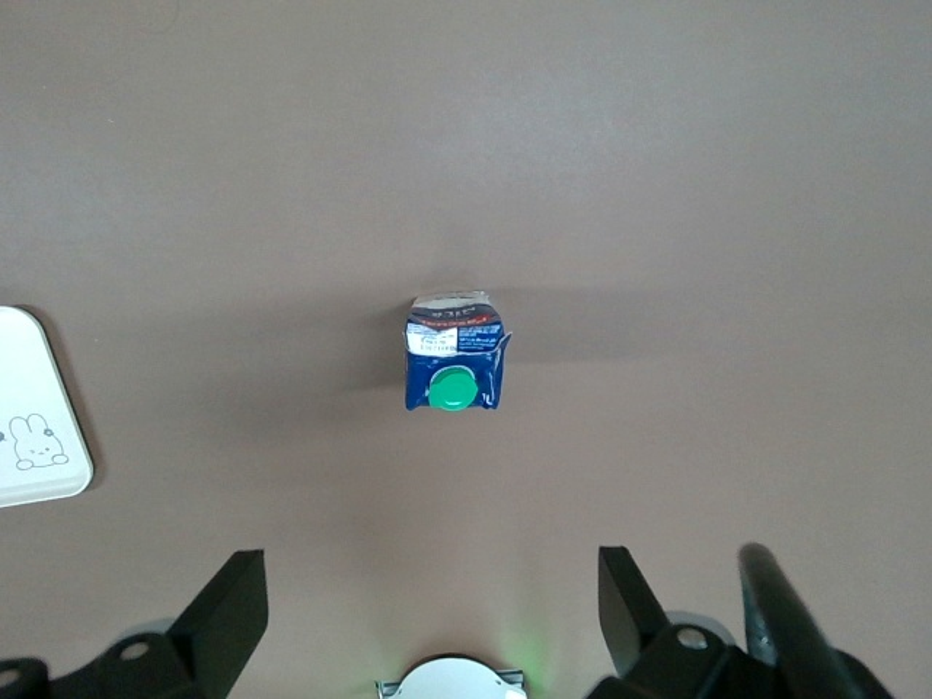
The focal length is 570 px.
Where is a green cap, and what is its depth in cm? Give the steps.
Position in the image: (455, 386)
Opposite edges: (430, 389), (478, 389)
Size in the image = 478 - 430 = 48 px
Actual size ≈ 3.4 cm
Depth = focal length · actual size / size in the image = 570 · 3.4 / 48 = 40.4 cm
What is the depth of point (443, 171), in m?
0.553
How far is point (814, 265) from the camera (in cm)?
57.8
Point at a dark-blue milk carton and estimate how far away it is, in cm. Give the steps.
Position in the image: (457, 338)
Opposite edges: (407, 352), (504, 350)
Size in the image = √((504 - 407)² + (352 - 350)²) = 97 px
Actual size ≈ 6.9 cm
Depth = focal length · actual size / size in the image = 570 · 6.9 / 97 = 40.5 cm
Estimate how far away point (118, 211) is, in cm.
56.1
